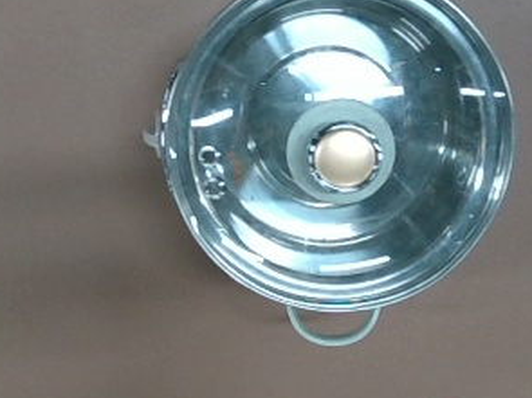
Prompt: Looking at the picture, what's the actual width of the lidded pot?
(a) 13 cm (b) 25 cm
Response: (b)

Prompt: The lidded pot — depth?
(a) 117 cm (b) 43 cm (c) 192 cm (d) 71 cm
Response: (b)

